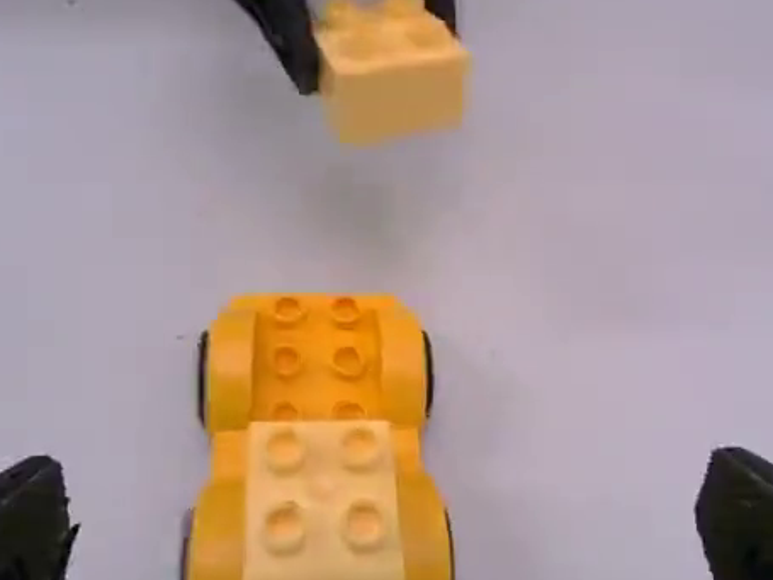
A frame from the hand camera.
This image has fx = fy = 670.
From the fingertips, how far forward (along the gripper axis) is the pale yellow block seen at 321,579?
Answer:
Estimated 1.8 cm.
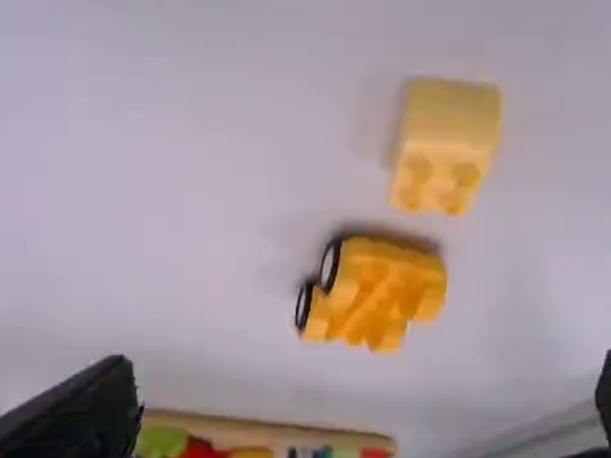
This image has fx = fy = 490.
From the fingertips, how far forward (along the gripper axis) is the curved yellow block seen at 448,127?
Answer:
Estimated 9.3 cm.
